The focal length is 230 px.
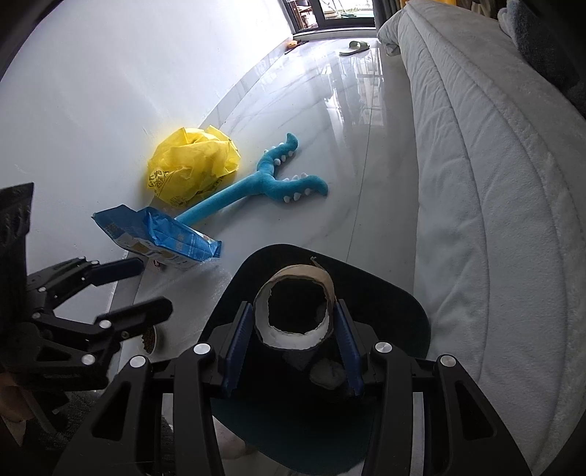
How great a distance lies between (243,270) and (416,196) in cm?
48.5

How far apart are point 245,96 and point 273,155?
67.7 cm

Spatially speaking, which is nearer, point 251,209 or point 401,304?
point 401,304

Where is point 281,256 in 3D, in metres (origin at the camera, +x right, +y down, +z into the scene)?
(-0.013, 0.010, 0.247)

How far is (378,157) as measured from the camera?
596mm

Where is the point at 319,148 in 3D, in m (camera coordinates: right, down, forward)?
(0.086, -0.321, 0.679)

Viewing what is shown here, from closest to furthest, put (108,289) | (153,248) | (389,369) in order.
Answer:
(389,369) < (153,248) < (108,289)

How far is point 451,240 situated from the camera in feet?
0.483

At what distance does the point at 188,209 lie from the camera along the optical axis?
648 mm

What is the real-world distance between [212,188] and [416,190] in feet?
2.104

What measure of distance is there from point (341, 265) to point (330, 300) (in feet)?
0.355

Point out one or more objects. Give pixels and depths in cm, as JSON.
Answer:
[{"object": "bin", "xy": [410, 311], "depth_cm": 18.1}]

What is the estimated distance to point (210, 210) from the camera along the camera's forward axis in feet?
2.132

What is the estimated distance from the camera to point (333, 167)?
63.0 centimetres

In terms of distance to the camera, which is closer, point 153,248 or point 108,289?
point 153,248

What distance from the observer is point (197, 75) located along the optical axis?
0.723 meters

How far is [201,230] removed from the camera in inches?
27.03

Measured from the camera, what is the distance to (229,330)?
90mm
